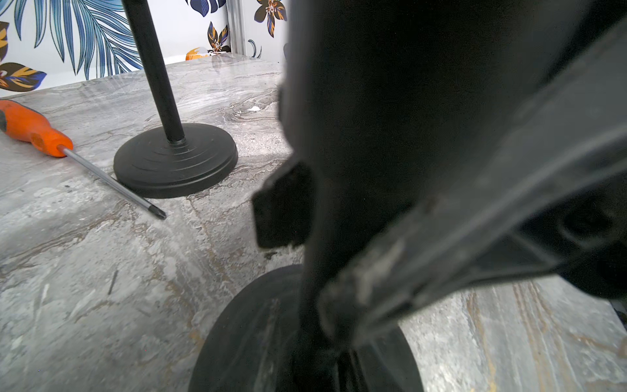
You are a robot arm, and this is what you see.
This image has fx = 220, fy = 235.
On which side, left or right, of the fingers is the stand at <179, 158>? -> I'd say left.
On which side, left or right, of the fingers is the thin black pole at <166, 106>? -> I'd say left.
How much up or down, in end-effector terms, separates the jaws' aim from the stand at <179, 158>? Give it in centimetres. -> Moving 1.5 cm up aligns it.
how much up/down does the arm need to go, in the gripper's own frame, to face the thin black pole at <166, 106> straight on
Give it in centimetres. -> Moving 5.7 cm up aligns it.
